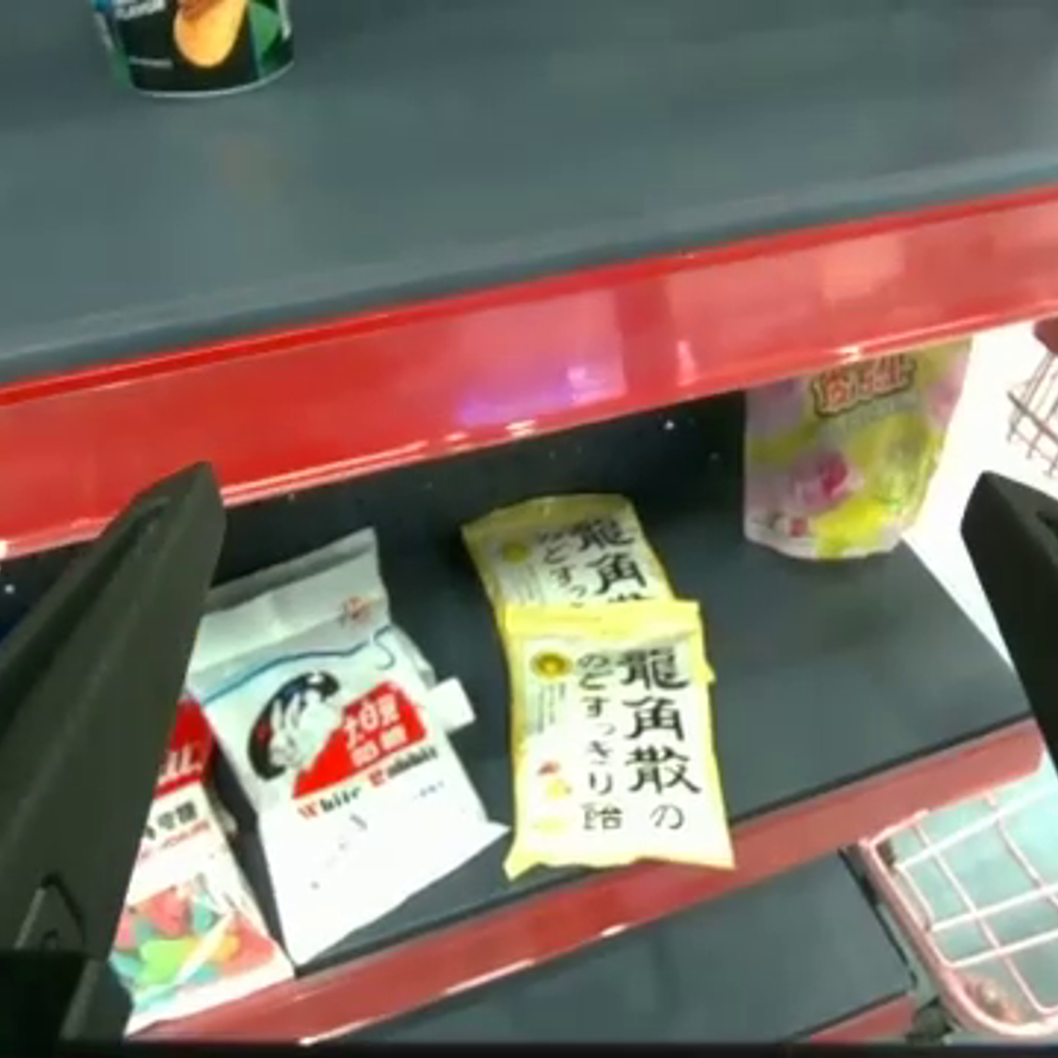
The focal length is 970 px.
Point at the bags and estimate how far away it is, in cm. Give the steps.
Position in the image: (601, 733)
Endpoints: (512, 742), (712, 736)
Apparent span = √((712 - 512)² + (742 - 736)²) = 200 px
Actual span ≈ 12.5 cm
Depth = focal length × actual span / apparent span = 970 × 12.5 / 200 = 60.6 cm
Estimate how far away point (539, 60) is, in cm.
35.1
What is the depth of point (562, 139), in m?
0.301
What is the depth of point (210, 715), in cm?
58.2
